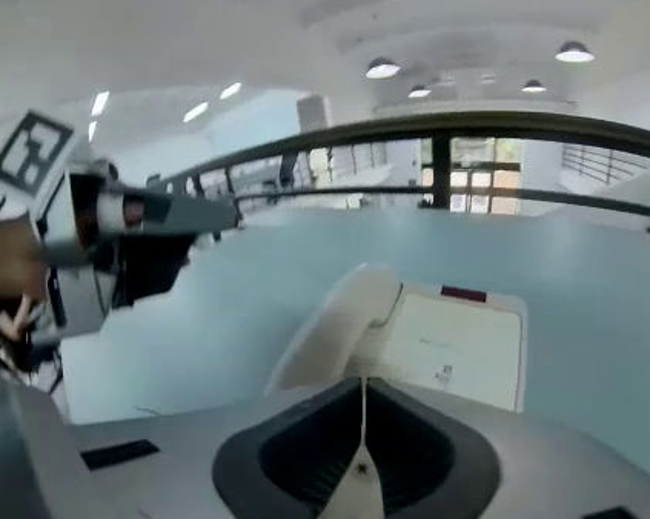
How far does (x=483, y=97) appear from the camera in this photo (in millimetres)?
4470

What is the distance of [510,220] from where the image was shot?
47.3cm

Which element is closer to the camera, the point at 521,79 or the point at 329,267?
the point at 329,267

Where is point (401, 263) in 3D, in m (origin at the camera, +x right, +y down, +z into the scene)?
(0.135, 0.007, 0.394)

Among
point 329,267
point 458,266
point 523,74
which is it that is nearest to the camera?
point 458,266

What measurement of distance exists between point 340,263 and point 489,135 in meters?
0.563

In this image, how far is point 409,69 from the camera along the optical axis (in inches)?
182.94

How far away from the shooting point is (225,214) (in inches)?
7.16

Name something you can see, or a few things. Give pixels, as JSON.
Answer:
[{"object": "handset", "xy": [337, 323]}, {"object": "small dark red strip", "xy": [461, 294]}]

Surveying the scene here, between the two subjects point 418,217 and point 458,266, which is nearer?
point 458,266

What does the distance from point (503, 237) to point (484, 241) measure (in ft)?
0.184

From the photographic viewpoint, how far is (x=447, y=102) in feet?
16.740

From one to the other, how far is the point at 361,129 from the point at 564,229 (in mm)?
661

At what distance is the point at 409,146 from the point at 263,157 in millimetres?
7038

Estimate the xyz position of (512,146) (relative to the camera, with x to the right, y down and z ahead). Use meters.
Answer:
(5.052, -3.240, 4.759)

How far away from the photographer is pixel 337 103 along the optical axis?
205.58 inches

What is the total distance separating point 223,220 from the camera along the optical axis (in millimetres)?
181

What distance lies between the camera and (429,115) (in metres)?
0.569
